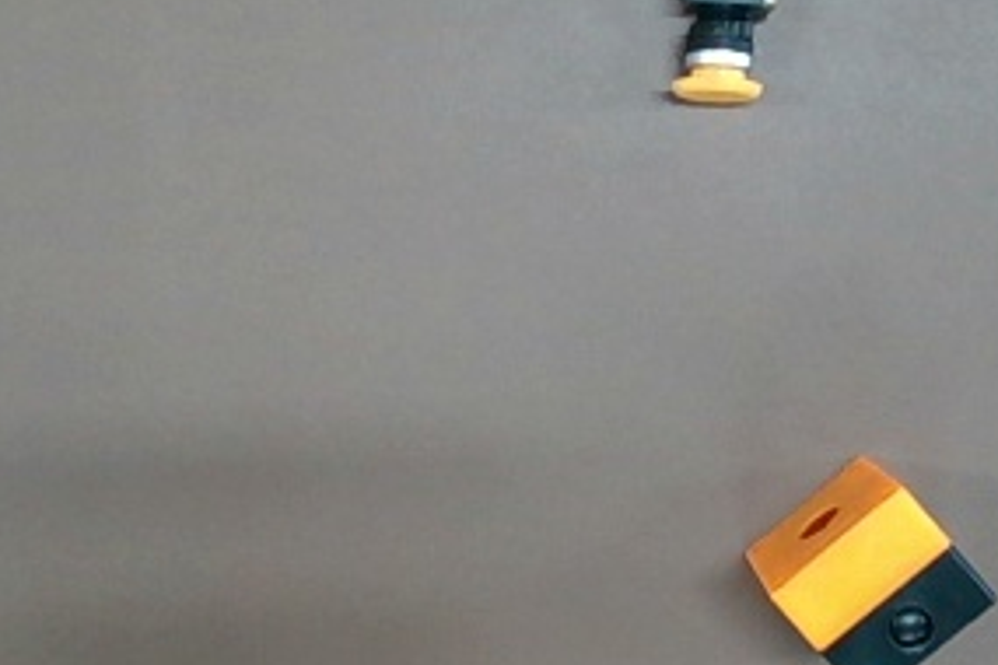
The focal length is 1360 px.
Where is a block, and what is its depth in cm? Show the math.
Pixel: (859, 568)
Opposite edges: (806, 504), (929, 651)
Size in pixels = sqrt((929 - 806)^2 + (651 - 504)^2) = 192 px
True size ≈ 8.5 cm
Depth = focal length * true size / size in pixels = 1360 * 8.5 / 192 = 60.2 cm
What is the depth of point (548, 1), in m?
0.597
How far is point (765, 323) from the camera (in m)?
0.617
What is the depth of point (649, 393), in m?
0.624
